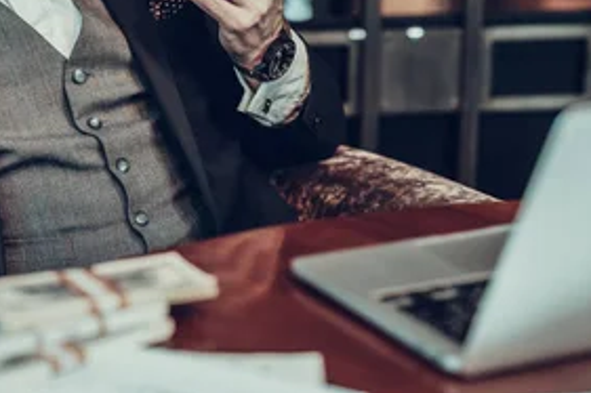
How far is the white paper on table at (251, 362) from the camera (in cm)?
109.7
